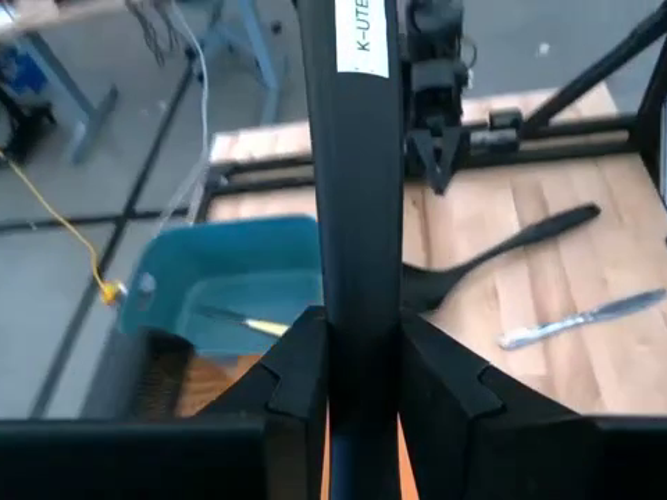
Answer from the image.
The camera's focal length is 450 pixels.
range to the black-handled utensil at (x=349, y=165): 0.3 feet
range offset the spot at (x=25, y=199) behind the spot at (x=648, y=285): 6.1 feet
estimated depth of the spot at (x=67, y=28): 12.2 feet
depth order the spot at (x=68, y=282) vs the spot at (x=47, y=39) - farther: The spot at (x=47, y=39)
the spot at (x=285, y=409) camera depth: 0.2 feet
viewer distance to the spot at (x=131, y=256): 6.7 feet
